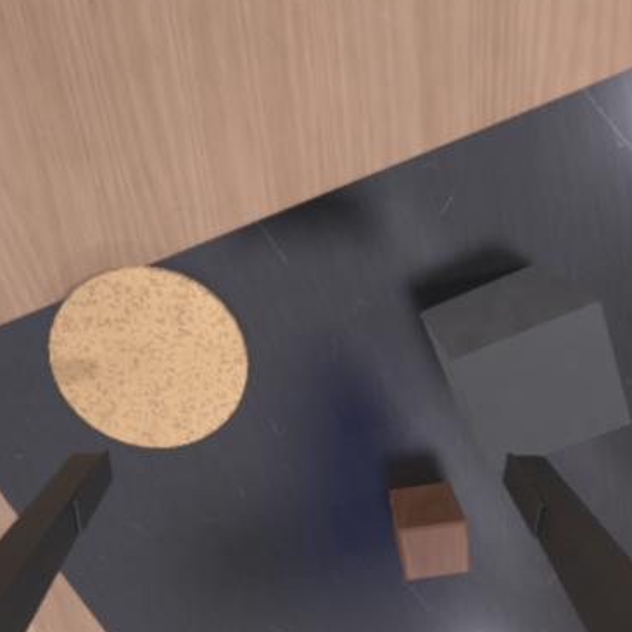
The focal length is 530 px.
**Question:** What's the distance from my viewpoint to the block located at x=430, y=530 in cm?
**Answer:** About 22.9 cm

**Question:** Depth to the coaster located at x=149, y=356, please. I need it in cm.
**Answer:** About 22.7 cm

**Question:** Is the cube located at x=529, y=365 or the spot at x=384, y=530 the nearer one?
**Answer:** The cube located at x=529, y=365

**Question:** Which is nearer in depth, the spot at x=296, y=261 or the spot at x=342, y=560?
**Answer:** The spot at x=296, y=261

**Question:** Is the spot at x=180, y=185 at a shallower depth than the spot at x=558, y=615? Answer yes or no.
**Answer:** Yes

**Question:** Let me know the depth of the spot at x=418, y=624. I need it in cm.
**Answer:** About 28.8 cm

